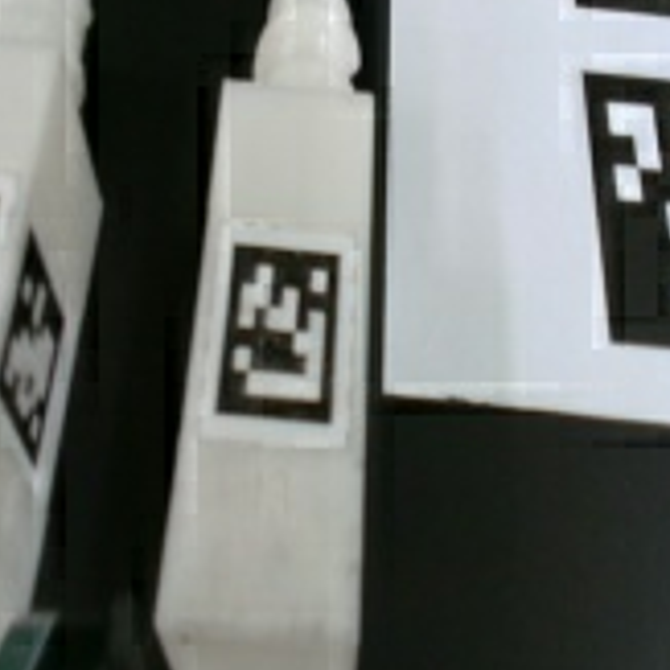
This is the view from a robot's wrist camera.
The point at (x=569, y=6) vs the point at (x=182, y=314): is the first one farther from the camera? (Y/N) Y
Tell me the distance from the camera to the point at (x=347, y=425). approx. 11.0 centimetres
Do you think the point at (x=643, y=589) or the point at (x=310, y=519) is closer to the camera? the point at (x=310, y=519)
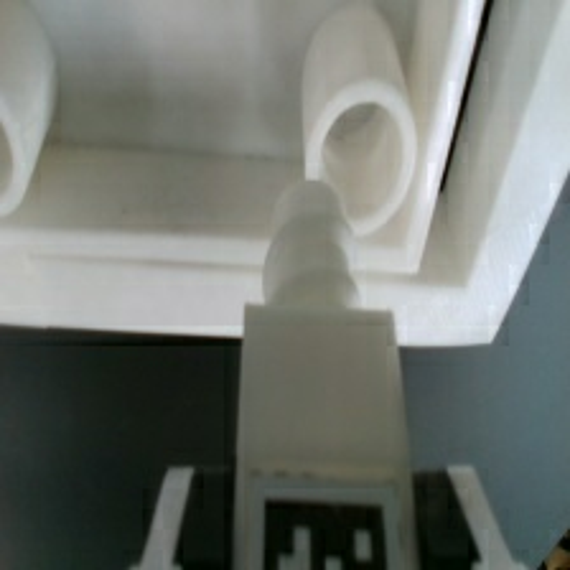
The point at (x=21, y=428) vs the point at (x=176, y=494): is the first one farther from the camera? (Y/N) Y
Tell me the distance from the camera to the point at (x=72, y=365). approx. 20.8 centimetres
Do you think the point at (x=393, y=153) or the point at (x=59, y=484) is closer to the camera? the point at (x=393, y=153)
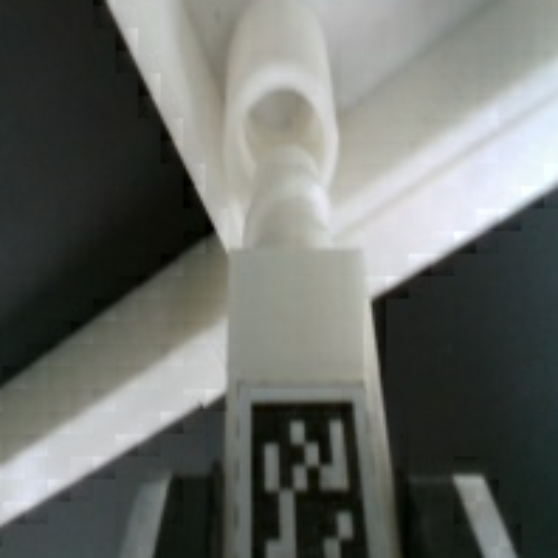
The point at (x=466, y=435) vs the point at (x=193, y=322): is the first one farther from the camera? (Y/N) Y
Tell me the distance from the camera to the point at (x=215, y=342). approx. 16.2 centimetres
Do you think the point at (x=167, y=401) or the point at (x=443, y=38) is closer to the camera? the point at (x=443, y=38)
